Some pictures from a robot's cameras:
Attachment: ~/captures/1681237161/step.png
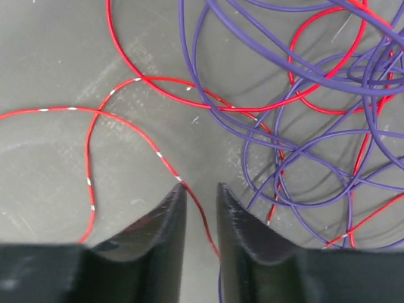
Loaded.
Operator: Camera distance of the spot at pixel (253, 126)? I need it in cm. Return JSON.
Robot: {"answer_cm": 15.7}
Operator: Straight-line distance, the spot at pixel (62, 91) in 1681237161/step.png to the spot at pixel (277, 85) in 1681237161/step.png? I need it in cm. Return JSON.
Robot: {"answer_cm": 11.0}
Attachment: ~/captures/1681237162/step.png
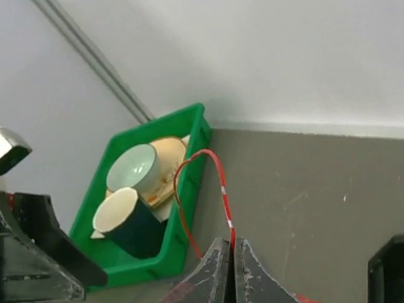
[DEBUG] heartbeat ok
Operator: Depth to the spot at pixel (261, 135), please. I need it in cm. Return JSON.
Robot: {"answer_cm": 76.6}
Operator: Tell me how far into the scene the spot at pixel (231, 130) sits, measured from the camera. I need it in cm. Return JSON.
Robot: {"answer_cm": 82.8}
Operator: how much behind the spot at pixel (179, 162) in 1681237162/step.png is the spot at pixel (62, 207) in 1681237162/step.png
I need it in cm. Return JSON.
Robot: {"answer_cm": 18.1}
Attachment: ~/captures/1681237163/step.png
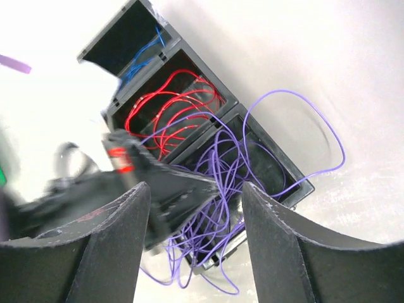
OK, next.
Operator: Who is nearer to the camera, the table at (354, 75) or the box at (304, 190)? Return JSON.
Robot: {"answer": "box"}
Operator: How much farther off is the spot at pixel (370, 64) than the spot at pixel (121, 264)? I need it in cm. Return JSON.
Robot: {"answer_cm": 21.1}
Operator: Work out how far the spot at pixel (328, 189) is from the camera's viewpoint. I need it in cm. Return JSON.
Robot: {"answer_cm": 30.0}
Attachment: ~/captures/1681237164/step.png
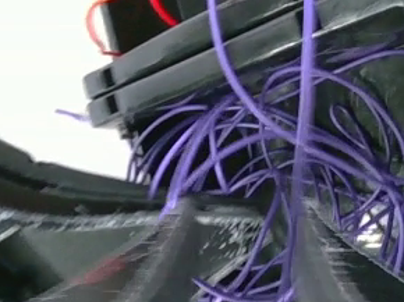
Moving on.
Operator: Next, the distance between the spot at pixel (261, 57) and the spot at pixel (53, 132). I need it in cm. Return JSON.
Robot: {"answer_cm": 26.5}
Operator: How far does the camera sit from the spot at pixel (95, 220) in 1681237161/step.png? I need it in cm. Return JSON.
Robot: {"answer_cm": 16.6}
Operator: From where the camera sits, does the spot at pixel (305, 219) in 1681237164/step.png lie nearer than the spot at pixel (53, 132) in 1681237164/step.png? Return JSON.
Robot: {"answer": true}
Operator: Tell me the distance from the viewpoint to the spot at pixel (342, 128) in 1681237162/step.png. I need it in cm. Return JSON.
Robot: {"answer_cm": 66.7}
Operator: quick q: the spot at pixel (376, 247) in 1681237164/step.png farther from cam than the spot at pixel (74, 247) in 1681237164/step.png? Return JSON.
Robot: {"answer": true}
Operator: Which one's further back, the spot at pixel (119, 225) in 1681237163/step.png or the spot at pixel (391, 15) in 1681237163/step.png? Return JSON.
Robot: {"answer": "spot at pixel (391, 15) in 1681237163/step.png"}
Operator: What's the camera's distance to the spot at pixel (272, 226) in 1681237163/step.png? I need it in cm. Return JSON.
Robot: {"answer_cm": 8.9}
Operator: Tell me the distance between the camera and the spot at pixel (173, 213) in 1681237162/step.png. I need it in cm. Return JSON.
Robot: {"answer_cm": 64.5}
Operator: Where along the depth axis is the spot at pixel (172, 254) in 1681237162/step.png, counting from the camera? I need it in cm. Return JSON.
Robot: {"answer_cm": 61.1}
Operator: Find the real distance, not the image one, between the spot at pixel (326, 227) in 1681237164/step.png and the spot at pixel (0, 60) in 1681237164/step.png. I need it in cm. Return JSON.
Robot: {"answer_cm": 36.2}
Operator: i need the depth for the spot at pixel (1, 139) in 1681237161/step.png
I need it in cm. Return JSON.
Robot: {"answer_cm": 15.4}
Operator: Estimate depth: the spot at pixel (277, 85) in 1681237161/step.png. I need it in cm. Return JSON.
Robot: {"answer_cm": 15.4}
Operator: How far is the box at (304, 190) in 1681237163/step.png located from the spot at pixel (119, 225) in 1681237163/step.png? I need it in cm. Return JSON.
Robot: {"answer_cm": 19.5}
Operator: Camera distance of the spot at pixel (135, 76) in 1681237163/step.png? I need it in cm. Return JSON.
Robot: {"answer_cm": 33.1}
